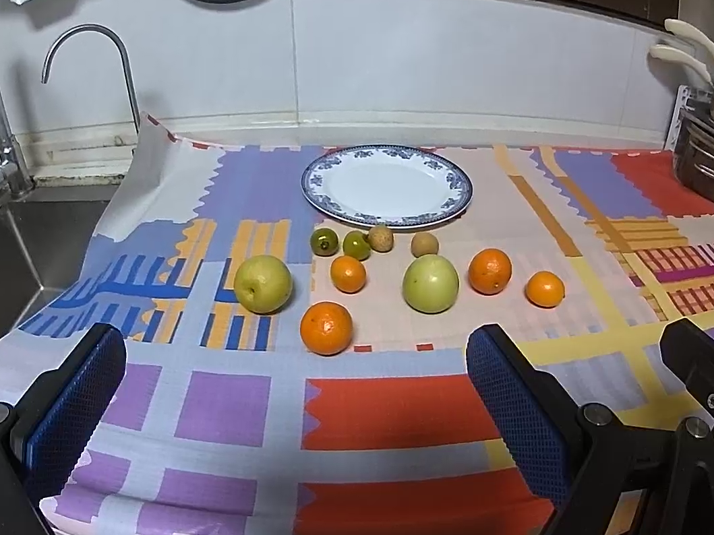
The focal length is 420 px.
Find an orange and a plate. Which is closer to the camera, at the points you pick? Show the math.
Orange: at (325, 324), depth ~ 29.5 cm
Plate: at (373, 184), depth ~ 53.1 cm
Compare the depths: 29.5 < 53.1
Closer to the camera: orange
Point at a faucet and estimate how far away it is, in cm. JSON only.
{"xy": [10, 172], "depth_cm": 57.9}
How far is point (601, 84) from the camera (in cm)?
53.8
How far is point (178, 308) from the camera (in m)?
0.359
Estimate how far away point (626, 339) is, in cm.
27.3
